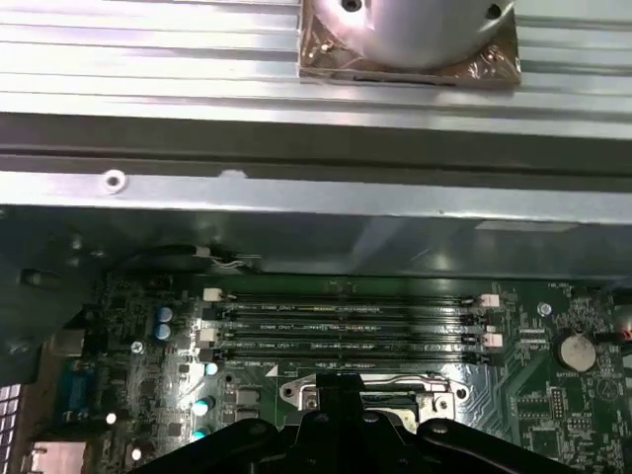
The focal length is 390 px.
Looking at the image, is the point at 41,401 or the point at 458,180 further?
the point at 41,401

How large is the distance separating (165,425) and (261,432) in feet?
0.409

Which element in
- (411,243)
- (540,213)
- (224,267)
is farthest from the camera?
(224,267)

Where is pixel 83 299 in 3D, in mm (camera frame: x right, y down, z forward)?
(-102, 25, 170)

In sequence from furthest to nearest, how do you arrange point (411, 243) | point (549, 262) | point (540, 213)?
point (549, 262)
point (411, 243)
point (540, 213)

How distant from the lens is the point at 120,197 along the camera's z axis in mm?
75

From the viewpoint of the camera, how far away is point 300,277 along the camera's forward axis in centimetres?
22.1

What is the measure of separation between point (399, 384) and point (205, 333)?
0.107 meters

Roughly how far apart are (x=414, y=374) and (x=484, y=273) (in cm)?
6.7

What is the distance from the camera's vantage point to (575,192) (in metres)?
0.080

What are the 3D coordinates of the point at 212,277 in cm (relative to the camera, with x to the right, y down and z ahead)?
(-5.9, 2.1, 22.3)

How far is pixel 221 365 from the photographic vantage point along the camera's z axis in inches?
8.34

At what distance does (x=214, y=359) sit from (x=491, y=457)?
0.139 meters

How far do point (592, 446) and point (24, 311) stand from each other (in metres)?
0.280

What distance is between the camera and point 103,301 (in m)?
0.218

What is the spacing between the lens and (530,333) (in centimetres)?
22.4

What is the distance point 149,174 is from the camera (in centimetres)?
7.7

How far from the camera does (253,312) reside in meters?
0.218

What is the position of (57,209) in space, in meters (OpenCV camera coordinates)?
(-0.052, -0.006, 0.078)

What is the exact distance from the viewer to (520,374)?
219 millimetres

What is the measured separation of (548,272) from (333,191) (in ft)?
0.575

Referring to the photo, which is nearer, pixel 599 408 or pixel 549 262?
pixel 549 262

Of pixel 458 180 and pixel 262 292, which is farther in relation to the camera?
pixel 262 292
